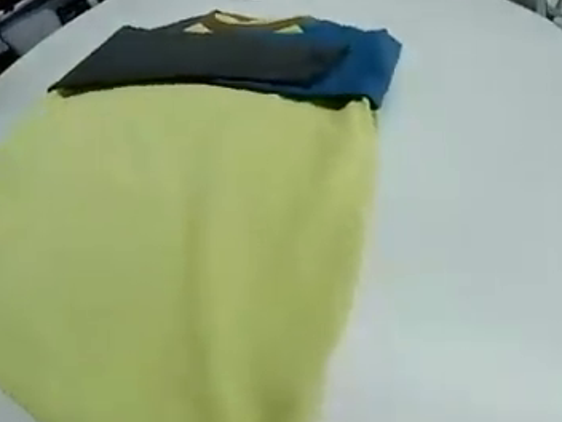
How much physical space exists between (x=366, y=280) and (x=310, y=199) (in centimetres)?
5.2

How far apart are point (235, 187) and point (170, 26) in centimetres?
31.4

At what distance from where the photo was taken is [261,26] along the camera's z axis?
1.096ft

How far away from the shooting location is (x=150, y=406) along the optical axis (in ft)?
0.374

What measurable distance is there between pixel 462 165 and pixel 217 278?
16.3 cm

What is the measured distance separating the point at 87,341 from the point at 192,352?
2.21 inches

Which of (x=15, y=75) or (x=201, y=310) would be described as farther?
(x=15, y=75)

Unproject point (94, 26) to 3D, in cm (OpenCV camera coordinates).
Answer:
(-32.5, -36.7, 49.0)

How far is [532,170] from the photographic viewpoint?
19.5cm

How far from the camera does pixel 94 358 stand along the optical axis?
12.7 cm

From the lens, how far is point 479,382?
0.369 feet

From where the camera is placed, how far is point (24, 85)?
368mm

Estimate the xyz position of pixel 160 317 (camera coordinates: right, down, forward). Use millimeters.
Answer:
(-55, 46, 139)

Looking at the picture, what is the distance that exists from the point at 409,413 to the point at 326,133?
16.3 centimetres

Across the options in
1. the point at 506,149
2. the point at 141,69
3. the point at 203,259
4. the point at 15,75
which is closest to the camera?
the point at 203,259

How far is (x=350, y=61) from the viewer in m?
0.261

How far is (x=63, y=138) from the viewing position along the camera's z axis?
0.801 ft

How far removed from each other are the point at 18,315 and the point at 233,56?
265 mm

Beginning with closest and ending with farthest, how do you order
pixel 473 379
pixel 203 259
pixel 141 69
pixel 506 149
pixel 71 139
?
1. pixel 473 379
2. pixel 203 259
3. pixel 506 149
4. pixel 71 139
5. pixel 141 69

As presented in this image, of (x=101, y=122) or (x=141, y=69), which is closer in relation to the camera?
(x=101, y=122)

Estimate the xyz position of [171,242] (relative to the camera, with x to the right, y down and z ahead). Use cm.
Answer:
(-5.6, 1.5, 16.5)

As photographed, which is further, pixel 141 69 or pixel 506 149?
pixel 141 69

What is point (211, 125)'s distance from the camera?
8.84 inches
